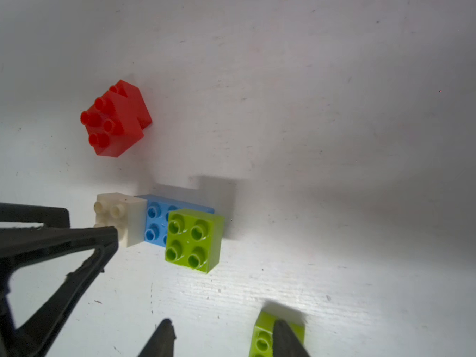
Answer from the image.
Q1. sideways offset the blue brick at [160, 204] vs gripper
Answer in m. Reply in plain English.
A1. Probably 0.043 metres left.

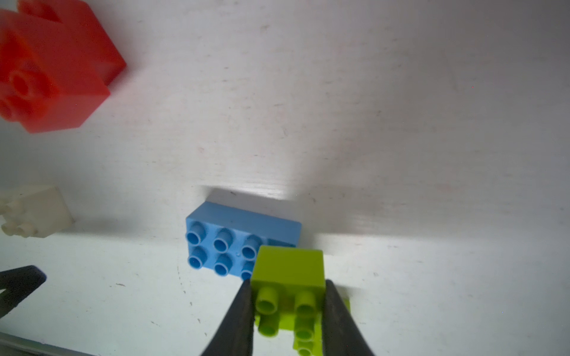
Q2. sideways offset the blue brick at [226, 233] vs gripper
Answer in m. Reply in plain English.
A2. Probably 0.031 metres left.

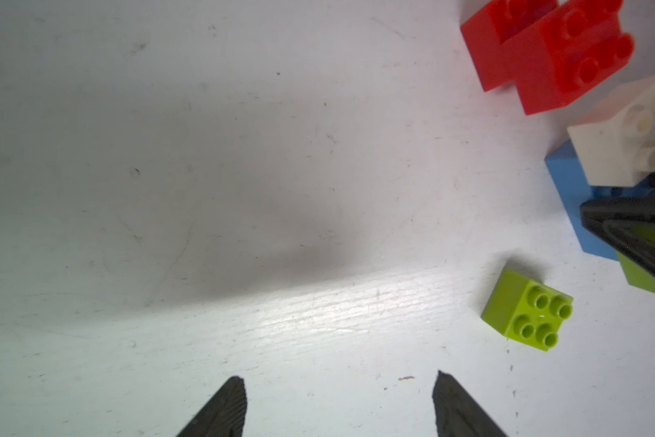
Q3. sideways offset the lime-green brick at [528, 309] vs gripper
Answer in m. Reply in plain English.
A3. Probably 0.099 metres right.

